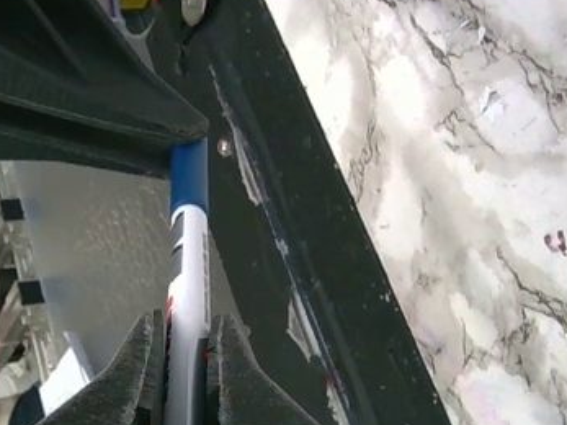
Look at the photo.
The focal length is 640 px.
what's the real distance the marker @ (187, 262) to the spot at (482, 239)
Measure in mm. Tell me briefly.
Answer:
159 mm
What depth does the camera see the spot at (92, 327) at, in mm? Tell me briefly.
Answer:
Around 627 mm.
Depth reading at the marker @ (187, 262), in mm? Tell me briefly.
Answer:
Close to 158 mm.
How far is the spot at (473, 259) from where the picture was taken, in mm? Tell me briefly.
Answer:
Roughly 280 mm.
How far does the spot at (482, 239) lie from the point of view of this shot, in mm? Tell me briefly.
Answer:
276 mm or so.
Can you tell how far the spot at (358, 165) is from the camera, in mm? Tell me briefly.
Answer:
329 mm or so.
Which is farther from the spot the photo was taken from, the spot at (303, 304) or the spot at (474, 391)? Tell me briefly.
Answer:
It's the spot at (303, 304).
